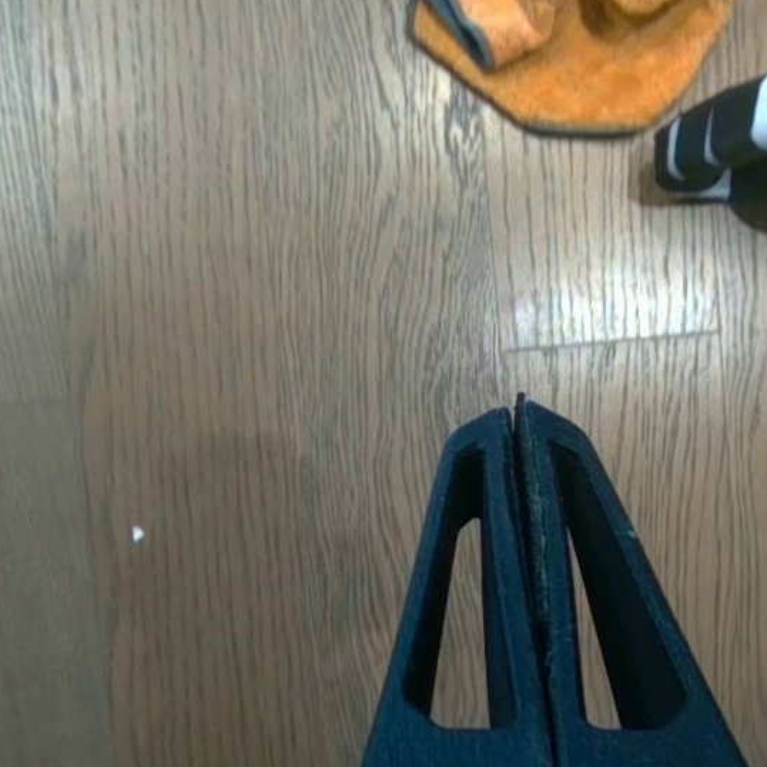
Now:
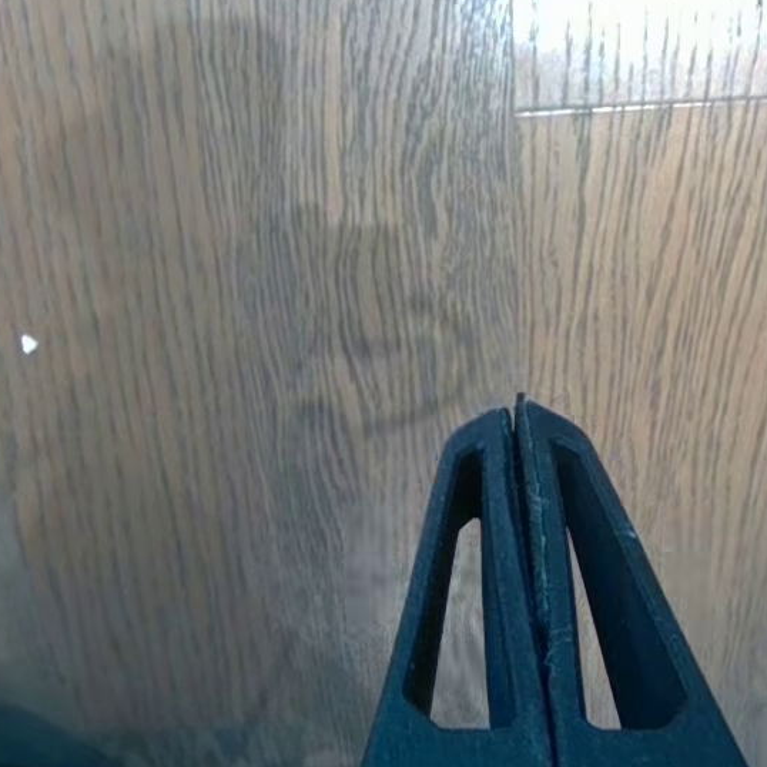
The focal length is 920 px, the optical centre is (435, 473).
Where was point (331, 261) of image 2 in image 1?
[371, 463]
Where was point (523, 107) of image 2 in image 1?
[508, 349]
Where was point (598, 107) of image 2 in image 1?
[561, 347]
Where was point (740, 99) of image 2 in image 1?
[662, 337]
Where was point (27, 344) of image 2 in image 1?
[137, 533]
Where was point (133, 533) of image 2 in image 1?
[205, 694]
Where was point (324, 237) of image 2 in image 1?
[365, 445]
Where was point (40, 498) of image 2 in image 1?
[132, 663]
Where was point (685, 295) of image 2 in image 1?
[640, 480]
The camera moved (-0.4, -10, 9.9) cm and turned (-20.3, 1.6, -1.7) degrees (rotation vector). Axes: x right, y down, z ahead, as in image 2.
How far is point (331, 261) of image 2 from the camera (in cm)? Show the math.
In image 1: (371, 463)
Lens distortion: small
Without the rotation = (371, 463) rotated by (20.3, -1.6, 1.7) degrees = (345, 118)
Disparity in y = 118 − 261 = -143 px
Pixels from centre = 118 − 473 = -355 px
Depth = (focal length × move down − pixels from centre × move ahead) / disparity = (920 × (-10) − (-355) × 9.9) / (-143) = (-9200 − (-3514.5)) / (-143) = -5685.5 / (-143) = 39.8 cm
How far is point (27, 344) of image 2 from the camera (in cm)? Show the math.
In image 1: (137, 533)
Lens distortion: small
Without the rotation = (137, 533) rotated by (20.3, -1.6, 1.7) degrees = (98, 188)
Disparity in y = 188 − 344 = -156 px
Pixels from centre = 188 − 473 = -285 px
Depth = (focal length × move down − pixels from centre × move ahead) / disparity = (920 × (-10) − (-285) × 9.9) / (-156) = (-9200 − (-2821.5)) / (-156) = -6378.5 / (-156) = 40.9 cm
